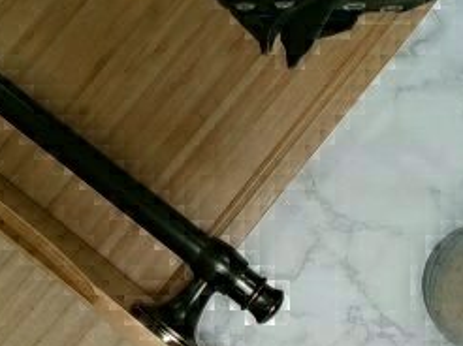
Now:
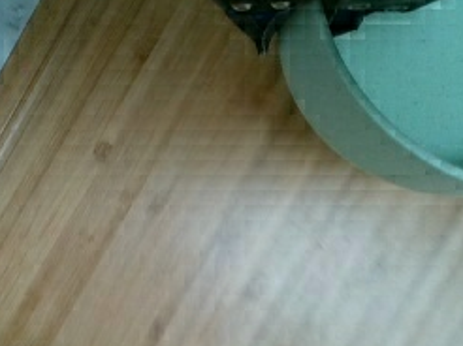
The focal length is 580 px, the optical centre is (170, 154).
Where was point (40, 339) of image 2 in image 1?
[29, 59]
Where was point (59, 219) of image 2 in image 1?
out of view
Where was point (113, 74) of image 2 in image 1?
out of view
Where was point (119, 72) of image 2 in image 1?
out of view
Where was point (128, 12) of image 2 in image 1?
out of view
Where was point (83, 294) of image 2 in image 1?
[60, 35]
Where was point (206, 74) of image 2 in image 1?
out of view
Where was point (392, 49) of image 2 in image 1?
out of view
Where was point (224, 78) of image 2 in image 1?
out of view
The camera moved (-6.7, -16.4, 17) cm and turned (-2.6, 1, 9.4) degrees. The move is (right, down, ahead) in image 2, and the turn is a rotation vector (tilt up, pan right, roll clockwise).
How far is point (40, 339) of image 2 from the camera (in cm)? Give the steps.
Same point in image 1: (29, 59)
Lens distortion: small
Without the rotation = (29, 59) rotated by (2.6, -1, -9.4) degrees = (1, 57)
Parallax in y = 57 − 339 = -282 px
Pixels from centre = 57 − 154 = -97 px
Depth = (focal length × move down − pixels from centre × move ahead) / parallax = (580 × (-16.4) − (-97) × 17) / (-282) = (-9512 − (-1649)) / (-282) = -7863 / (-282) = 27.9 cm
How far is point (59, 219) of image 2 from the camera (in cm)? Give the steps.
Same point in image 1: out of view, so can't triangulate
Depth by eye ≈ 28.0 cm
